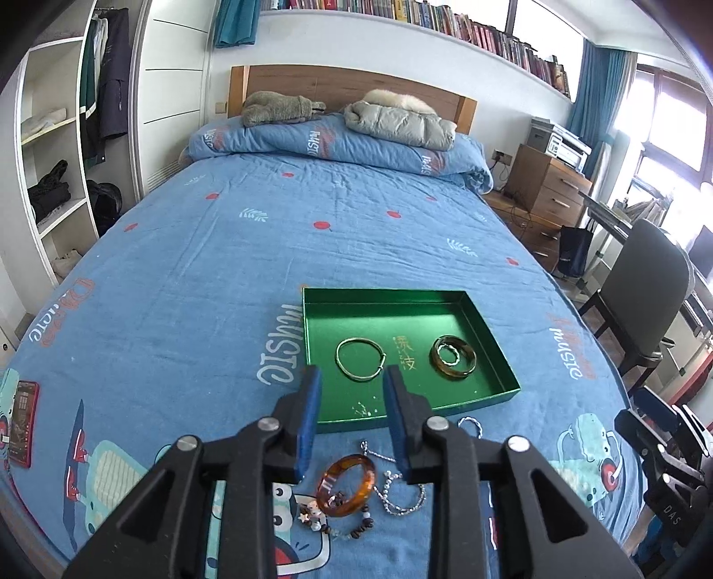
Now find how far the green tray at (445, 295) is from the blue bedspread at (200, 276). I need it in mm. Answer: They're about 454 millimeters apart.
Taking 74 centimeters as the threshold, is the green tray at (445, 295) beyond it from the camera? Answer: No
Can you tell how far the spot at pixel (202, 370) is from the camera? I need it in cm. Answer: About 31.8 centimeters.
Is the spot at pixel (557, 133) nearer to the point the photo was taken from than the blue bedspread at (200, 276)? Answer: No
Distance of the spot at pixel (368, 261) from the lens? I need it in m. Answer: 0.567 meters, roughly.
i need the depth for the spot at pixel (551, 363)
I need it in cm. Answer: 42.5 centimeters from the camera.
